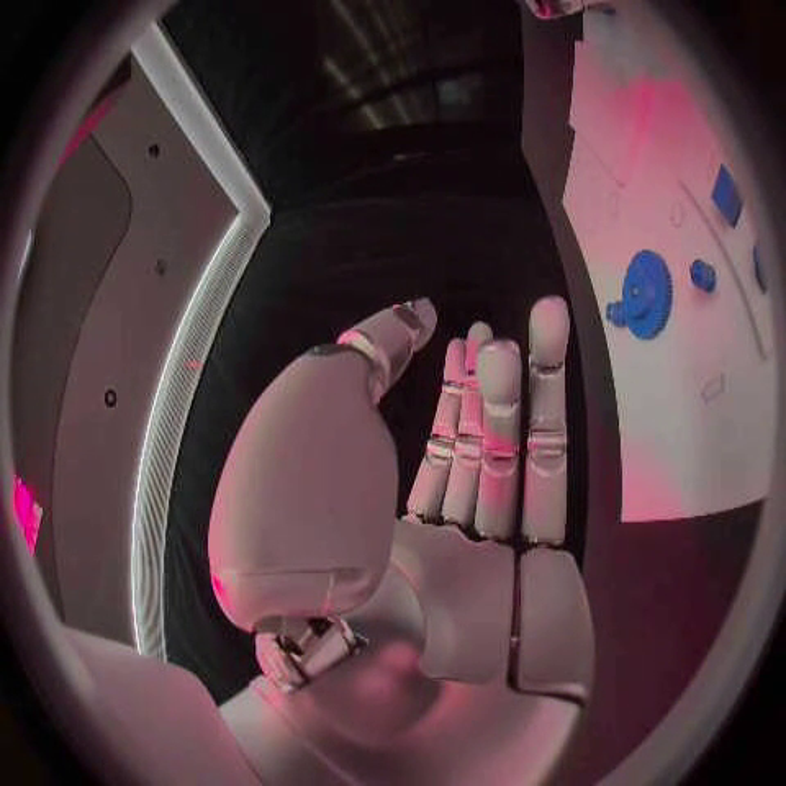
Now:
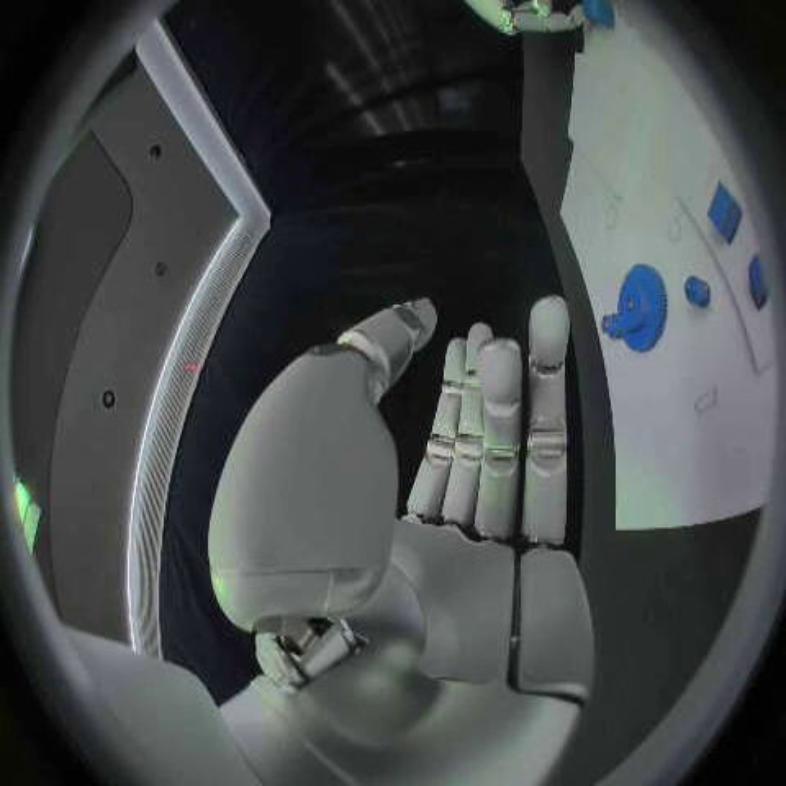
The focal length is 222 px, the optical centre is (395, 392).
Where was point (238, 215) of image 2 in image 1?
[237, 212]
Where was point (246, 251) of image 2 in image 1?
[246, 248]
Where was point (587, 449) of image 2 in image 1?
[592, 440]
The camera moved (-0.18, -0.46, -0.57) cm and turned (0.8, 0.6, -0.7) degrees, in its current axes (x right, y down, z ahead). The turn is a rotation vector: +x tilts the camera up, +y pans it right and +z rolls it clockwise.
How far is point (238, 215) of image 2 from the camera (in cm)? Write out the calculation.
Match in image 1: (237, 212)
Lens distortion: too large to triangulate
Depth by eye ~ 111.3 cm
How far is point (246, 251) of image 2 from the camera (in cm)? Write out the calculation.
Match in image 1: (246, 248)
Lens distortion: too large to triangulate
Depth by eye ~ 114.3 cm
